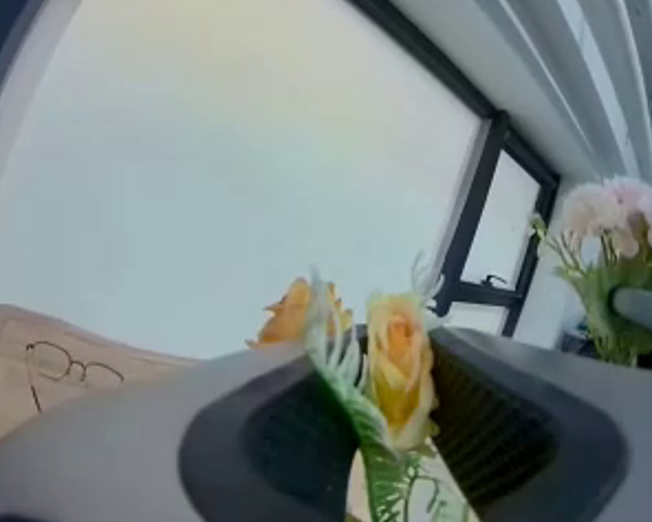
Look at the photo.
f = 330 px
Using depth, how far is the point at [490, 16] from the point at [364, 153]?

~59.4 centimetres.

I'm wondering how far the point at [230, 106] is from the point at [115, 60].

~29.6 centimetres.

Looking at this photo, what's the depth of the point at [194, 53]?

~69.3 centimetres.

